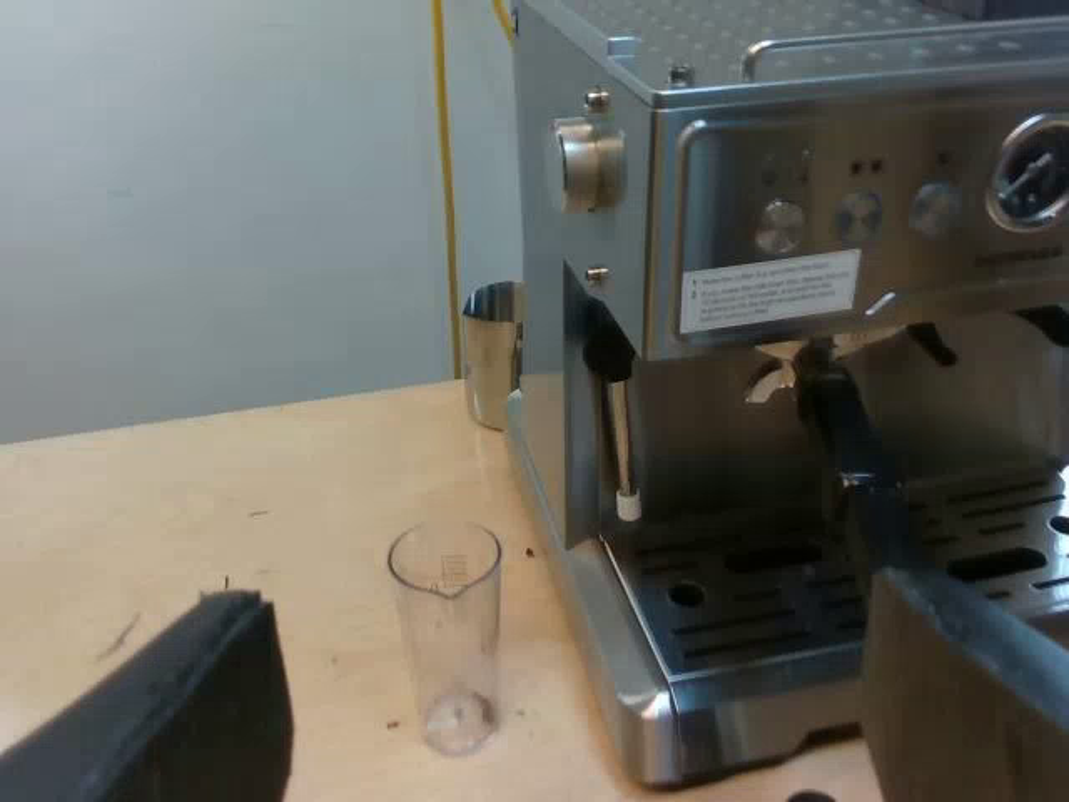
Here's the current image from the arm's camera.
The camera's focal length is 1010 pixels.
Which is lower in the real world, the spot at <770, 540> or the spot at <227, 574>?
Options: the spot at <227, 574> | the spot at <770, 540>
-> the spot at <227, 574>
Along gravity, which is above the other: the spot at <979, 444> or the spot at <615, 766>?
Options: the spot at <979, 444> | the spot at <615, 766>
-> the spot at <979, 444>
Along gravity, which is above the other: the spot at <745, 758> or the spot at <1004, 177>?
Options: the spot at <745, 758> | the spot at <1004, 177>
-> the spot at <1004, 177>
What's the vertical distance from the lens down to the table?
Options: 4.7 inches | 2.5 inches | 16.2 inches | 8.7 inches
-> 16.2 inches
